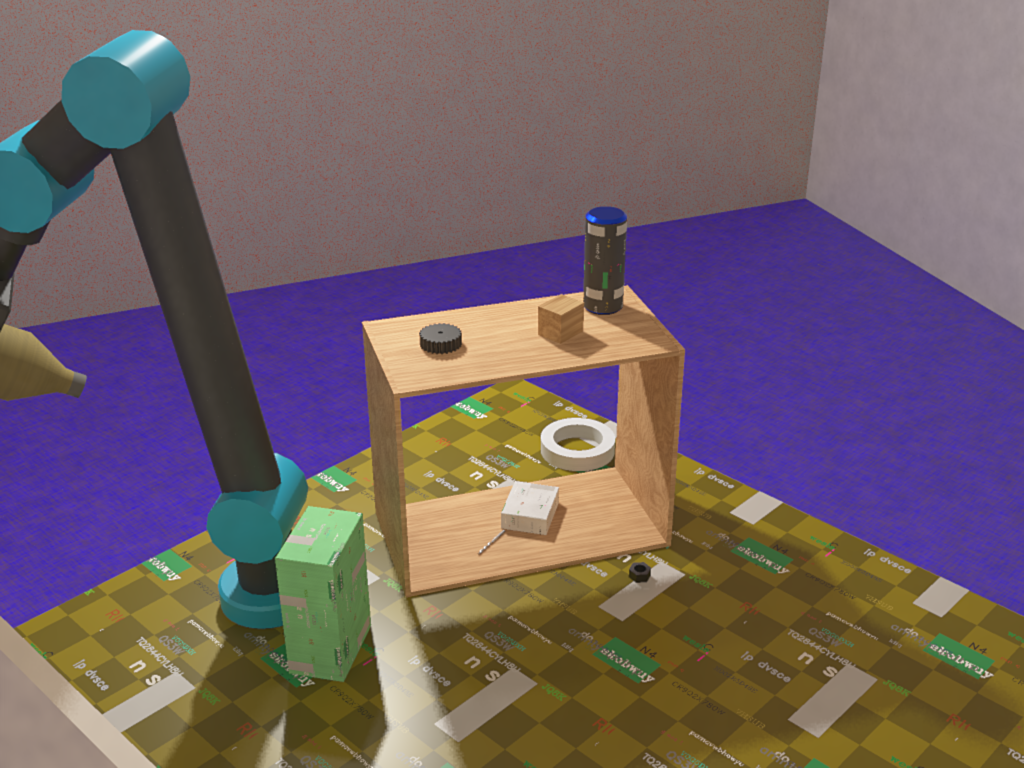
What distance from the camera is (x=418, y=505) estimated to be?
5.842 feet

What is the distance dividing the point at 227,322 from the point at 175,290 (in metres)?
0.072

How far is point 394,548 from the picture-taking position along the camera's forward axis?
1.648 meters

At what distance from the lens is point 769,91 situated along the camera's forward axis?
15.087 ft

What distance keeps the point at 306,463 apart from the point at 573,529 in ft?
5.453

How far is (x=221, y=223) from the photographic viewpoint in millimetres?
4042

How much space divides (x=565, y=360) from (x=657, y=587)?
1.092ft

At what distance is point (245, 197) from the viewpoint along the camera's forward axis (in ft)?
13.229

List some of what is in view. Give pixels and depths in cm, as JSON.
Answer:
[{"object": "block", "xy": [560, 318], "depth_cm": 155.5}]

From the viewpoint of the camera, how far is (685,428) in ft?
11.203

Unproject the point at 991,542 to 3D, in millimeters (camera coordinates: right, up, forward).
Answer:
(1134, -375, 2966)

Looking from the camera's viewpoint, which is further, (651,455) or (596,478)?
(596,478)

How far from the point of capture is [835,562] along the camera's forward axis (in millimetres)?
1675

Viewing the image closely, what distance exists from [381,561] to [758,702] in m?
0.531

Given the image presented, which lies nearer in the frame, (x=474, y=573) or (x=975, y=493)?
(x=474, y=573)

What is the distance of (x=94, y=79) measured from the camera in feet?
4.076

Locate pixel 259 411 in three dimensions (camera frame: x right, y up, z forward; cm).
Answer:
(-29.7, -3.2, 147.6)

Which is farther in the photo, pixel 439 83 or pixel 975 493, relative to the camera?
pixel 439 83
